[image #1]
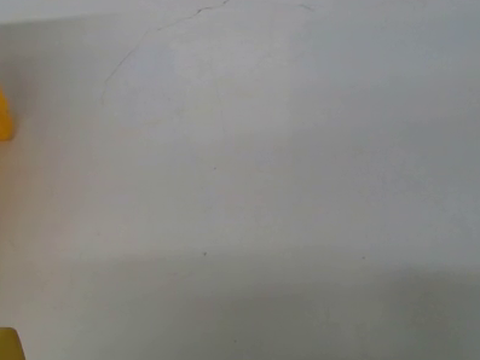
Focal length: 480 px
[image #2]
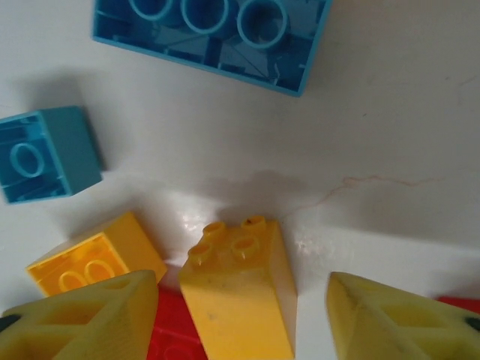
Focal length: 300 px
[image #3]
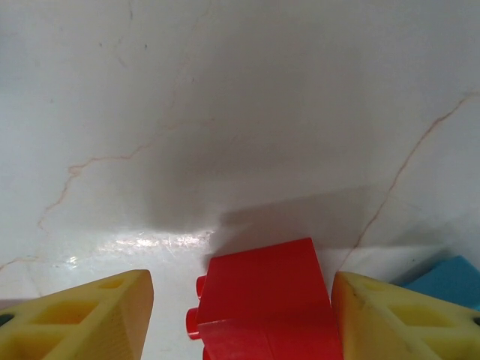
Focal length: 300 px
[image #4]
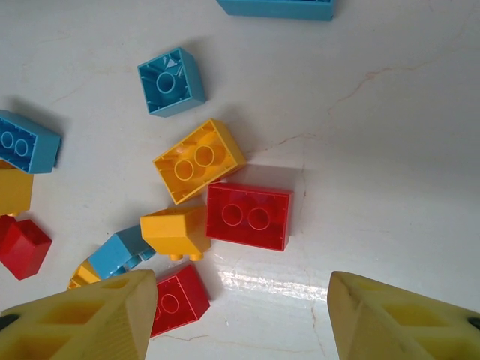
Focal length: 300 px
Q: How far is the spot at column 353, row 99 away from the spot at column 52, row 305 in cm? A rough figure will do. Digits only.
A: 16
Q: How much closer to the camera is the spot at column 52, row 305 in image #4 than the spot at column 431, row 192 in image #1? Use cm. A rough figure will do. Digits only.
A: 13
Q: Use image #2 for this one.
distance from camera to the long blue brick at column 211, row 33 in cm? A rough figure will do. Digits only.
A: 8
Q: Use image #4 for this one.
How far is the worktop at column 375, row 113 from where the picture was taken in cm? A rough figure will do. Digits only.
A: 16
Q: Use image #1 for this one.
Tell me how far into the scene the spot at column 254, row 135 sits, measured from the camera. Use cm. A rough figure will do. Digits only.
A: 23
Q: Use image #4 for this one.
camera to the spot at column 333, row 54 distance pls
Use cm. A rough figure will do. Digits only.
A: 17
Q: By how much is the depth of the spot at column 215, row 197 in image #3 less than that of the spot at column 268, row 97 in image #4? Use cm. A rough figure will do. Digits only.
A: 8
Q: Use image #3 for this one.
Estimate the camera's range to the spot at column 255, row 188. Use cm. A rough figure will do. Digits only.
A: 10
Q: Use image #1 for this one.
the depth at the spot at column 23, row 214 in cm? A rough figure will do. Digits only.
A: 21
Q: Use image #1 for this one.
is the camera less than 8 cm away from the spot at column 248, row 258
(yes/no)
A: no
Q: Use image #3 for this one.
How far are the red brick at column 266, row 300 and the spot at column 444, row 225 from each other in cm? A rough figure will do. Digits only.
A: 7
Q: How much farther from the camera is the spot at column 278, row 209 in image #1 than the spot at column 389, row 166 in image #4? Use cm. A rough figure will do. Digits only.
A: 3
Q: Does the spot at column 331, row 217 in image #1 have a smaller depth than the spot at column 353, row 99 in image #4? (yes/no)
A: no
